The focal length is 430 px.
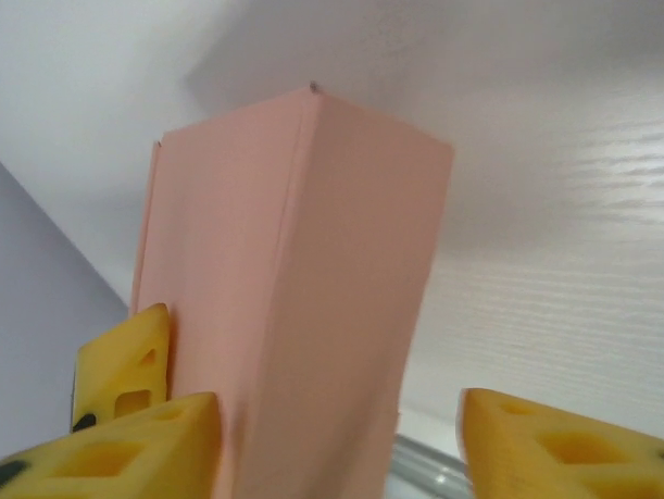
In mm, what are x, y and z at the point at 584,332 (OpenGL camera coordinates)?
(94, -31, -156)

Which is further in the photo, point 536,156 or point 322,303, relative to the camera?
point 536,156

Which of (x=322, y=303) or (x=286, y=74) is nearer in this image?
(x=322, y=303)

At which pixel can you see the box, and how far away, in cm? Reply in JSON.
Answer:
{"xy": [313, 316], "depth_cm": 8.8}

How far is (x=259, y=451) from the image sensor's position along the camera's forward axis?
0.285ft

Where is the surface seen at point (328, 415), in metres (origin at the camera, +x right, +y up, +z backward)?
(-0.001, -0.037, -0.095)

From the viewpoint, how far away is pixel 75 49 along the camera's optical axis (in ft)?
0.798

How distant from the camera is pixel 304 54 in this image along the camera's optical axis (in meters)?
0.151

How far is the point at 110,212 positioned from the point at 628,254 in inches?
15.73

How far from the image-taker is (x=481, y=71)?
0.389 feet

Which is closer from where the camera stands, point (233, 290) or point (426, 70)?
point (233, 290)

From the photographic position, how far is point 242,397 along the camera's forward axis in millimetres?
89

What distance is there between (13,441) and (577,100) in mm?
731

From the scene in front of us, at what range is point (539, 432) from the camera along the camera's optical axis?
7.0 cm

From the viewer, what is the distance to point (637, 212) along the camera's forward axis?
0.385ft

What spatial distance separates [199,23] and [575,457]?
18.9cm

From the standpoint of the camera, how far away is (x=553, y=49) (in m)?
0.105

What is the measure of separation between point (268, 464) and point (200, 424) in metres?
0.018
